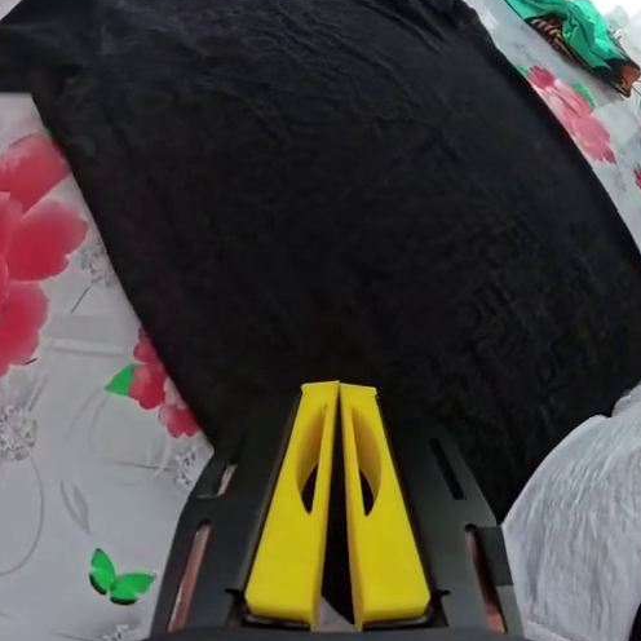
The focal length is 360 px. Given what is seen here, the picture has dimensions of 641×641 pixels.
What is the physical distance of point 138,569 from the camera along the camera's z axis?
0.537 ft

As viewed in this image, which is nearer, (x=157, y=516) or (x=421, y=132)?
(x=157, y=516)

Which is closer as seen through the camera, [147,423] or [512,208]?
[147,423]

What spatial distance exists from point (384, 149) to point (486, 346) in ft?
0.61

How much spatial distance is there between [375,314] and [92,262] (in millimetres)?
192

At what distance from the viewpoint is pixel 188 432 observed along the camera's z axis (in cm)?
19.7

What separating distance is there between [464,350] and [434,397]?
0.05 metres

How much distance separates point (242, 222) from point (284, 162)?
62mm

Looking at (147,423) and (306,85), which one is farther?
(306,85)

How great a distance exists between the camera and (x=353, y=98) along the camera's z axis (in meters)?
0.31

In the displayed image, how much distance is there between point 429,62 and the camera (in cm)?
36.7

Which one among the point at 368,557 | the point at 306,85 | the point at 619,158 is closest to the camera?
the point at 368,557

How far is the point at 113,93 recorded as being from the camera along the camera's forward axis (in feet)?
0.79

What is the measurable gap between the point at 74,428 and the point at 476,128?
445 millimetres

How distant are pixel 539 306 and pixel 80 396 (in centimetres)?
36.7

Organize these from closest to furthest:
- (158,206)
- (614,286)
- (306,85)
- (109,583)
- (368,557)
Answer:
(368,557), (109,583), (158,206), (306,85), (614,286)

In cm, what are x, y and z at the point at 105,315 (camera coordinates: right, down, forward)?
(-13.2, -0.7, 20.4)

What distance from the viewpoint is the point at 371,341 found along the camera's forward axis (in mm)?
243

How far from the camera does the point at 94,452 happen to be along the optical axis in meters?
0.18

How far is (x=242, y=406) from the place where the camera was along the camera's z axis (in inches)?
8.28

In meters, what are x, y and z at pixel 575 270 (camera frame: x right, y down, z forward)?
(0.271, -0.064, 0.332)

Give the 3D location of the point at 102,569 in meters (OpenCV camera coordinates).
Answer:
(-0.133, 0.139, 0.158)

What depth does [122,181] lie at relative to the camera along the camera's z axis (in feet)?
0.73
